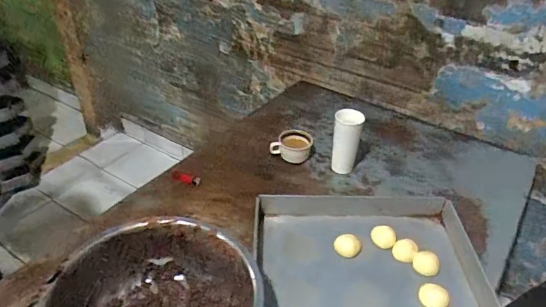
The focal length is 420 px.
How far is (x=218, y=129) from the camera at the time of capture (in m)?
2.178

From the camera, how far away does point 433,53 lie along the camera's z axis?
49.82 inches

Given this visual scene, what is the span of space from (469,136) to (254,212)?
737mm

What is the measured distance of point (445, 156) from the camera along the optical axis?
1.210m

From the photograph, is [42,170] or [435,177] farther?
[42,170]

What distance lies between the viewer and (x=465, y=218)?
1.076 meters

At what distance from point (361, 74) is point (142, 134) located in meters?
1.482

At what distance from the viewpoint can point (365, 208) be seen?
979 mm

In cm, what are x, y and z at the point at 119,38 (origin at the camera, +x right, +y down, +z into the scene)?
(-76.0, -56.8, 207.8)

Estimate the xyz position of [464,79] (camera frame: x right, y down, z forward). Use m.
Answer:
(0.578, -0.223, 1.273)

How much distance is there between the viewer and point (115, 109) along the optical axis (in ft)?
7.904

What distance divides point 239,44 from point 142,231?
1.078 meters

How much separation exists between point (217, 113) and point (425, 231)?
133.5 centimetres

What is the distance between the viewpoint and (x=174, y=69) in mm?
2009

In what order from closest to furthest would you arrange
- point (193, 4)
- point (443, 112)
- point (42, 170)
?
point (443, 112) → point (193, 4) → point (42, 170)

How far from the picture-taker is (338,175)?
3.718 ft

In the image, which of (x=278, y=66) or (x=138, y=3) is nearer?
(x=278, y=66)

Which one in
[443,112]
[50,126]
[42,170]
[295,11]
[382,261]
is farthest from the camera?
[50,126]

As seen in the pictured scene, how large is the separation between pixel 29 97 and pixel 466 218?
237.8 cm

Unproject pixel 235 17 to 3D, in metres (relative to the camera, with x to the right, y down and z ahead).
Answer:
(-0.146, -0.529, 1.635)

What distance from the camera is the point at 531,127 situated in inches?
46.51

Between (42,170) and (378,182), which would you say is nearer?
(378,182)

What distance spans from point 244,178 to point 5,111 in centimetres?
166.3
